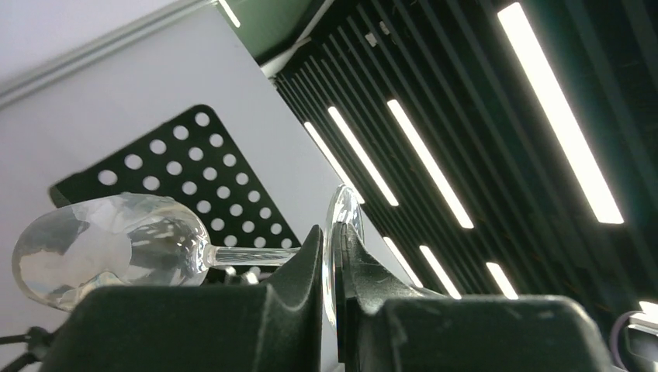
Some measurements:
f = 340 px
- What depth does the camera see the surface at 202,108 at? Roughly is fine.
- about 0.6 metres
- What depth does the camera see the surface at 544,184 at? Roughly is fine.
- about 1.8 metres
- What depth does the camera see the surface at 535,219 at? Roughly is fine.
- about 2.0 metres
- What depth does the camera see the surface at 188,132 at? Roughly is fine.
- about 0.6 metres
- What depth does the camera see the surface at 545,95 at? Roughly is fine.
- about 1.5 metres
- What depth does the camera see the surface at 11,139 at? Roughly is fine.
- about 0.7 metres
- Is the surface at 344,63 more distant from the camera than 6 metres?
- no
